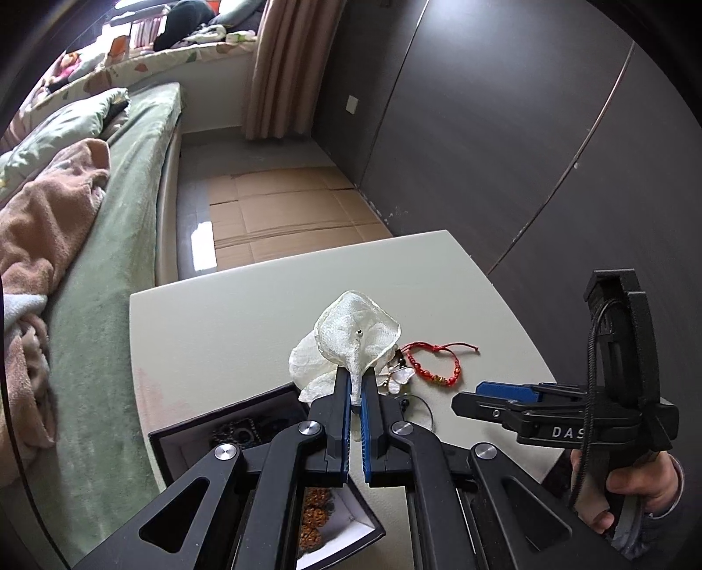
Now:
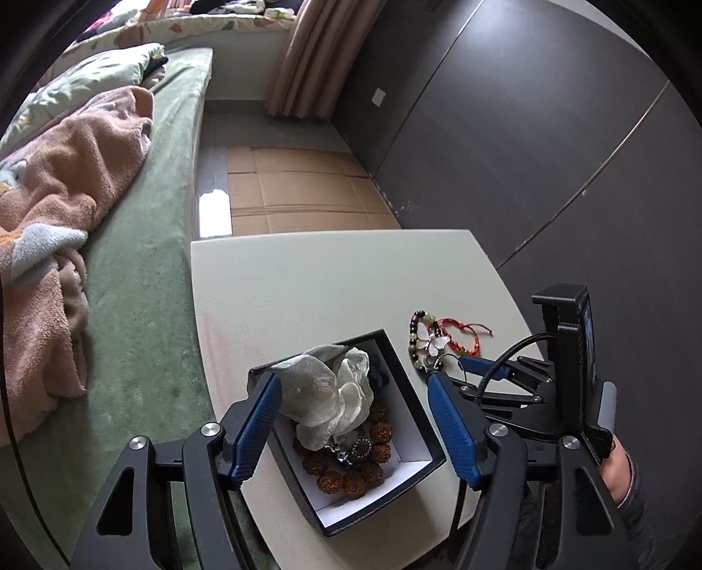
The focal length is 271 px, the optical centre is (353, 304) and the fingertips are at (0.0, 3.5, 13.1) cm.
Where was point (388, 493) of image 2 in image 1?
[327, 557]
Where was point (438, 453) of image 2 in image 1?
[378, 524]
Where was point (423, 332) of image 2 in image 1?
[382, 365]
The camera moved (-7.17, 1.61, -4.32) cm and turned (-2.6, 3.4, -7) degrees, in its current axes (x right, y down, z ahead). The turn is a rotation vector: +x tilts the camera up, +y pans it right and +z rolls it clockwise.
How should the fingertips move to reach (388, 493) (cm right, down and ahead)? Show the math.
Same point in image 1: (327, 557)
Lens distortion: too large to triangulate
Estimated depth ≈ 15.0 cm
Right of the camera ≈ 2.4 cm
Down from the camera ≈ 12.8 cm
From the fingertips = (right, down, depth) - fingertips = (2.4, 12.8, 15.0) - (0.0, 3.5, 13.1) = (2.4, 9.3, 1.9) cm
Would closing now pinch that exact spot? no
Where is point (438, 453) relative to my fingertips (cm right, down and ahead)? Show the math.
Same point in image 1: (378, 524)
Lens distortion: too large to triangulate
Estimated depth ≈ 17.1 cm
Right of the camera ≈ 6.3 cm
Down from the camera ≈ 11.0 cm
From the fingertips = (right, down, depth) - fingertips = (6.3, 11.0, 17.1) - (0.0, 3.5, 13.1) = (6.3, 7.5, 4.0) cm
Would closing now pinch that exact spot? no
